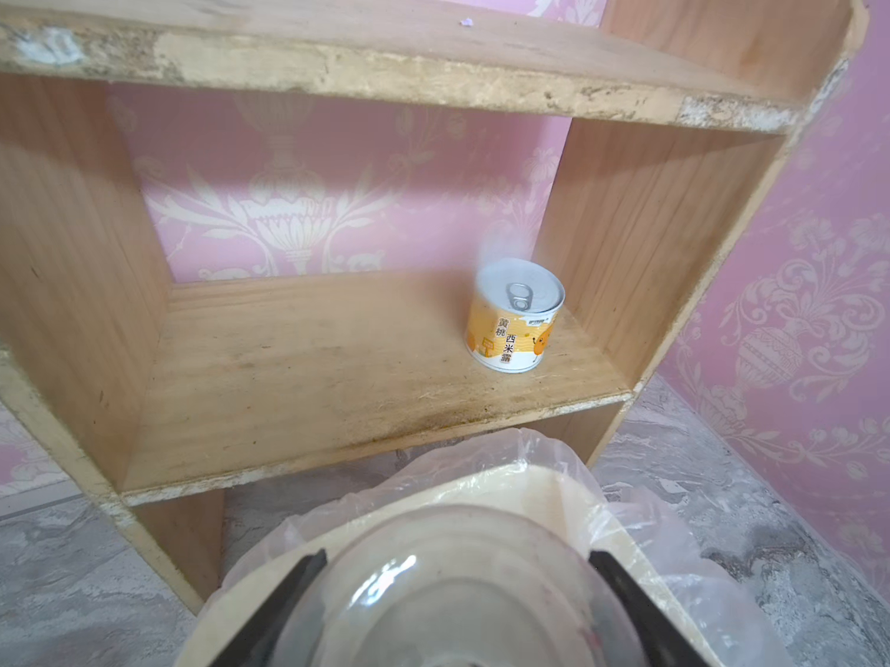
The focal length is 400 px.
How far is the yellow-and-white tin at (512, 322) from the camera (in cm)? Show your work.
Physical size ≈ 9.4 cm
Edge pixels: (502, 372), (526, 260)
Apparent size = √((526 − 502)² + (372 − 260)²) = 115 px
Distance from the camera = focal length × physical size ÷ apparent size = 400 × 9.4 ÷ 115 = 32.7 cm
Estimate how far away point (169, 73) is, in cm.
11.9
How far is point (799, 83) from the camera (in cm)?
21.2
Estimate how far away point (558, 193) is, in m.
0.415
